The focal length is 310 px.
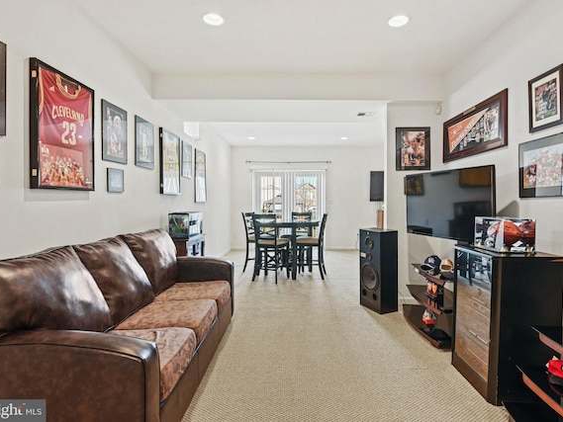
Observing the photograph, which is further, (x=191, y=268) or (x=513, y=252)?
(x=191, y=268)

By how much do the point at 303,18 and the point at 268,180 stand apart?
5285 mm

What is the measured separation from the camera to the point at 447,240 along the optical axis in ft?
10.4

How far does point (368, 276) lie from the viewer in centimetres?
339

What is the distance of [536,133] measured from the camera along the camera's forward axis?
81.0 inches

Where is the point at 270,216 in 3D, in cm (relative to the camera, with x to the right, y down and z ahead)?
(-16, 9, 470)

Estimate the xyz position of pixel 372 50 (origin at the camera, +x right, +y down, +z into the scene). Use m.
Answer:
(0.87, -1.52, 2.86)

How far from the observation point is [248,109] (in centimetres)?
372

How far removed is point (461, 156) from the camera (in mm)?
3035

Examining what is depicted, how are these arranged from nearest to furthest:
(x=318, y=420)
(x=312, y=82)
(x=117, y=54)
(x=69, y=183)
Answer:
1. (x=318, y=420)
2. (x=69, y=183)
3. (x=117, y=54)
4. (x=312, y=82)

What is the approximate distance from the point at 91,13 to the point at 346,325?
3.36 metres

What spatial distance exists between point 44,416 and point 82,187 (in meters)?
1.52

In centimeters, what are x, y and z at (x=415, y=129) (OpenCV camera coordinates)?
(155, -94, 347)

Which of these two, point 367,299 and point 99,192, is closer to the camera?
point 99,192

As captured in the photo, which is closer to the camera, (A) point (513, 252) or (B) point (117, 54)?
(A) point (513, 252)

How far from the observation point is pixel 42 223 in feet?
6.41

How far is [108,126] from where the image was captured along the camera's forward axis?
2.60 meters

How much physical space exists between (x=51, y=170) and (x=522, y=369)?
295 cm

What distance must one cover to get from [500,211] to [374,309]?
5.16 feet

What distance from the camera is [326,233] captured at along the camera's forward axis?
752cm

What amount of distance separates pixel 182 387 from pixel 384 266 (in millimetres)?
2297

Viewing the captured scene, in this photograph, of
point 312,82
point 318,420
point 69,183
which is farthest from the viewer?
point 312,82

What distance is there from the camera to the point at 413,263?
3.41 meters
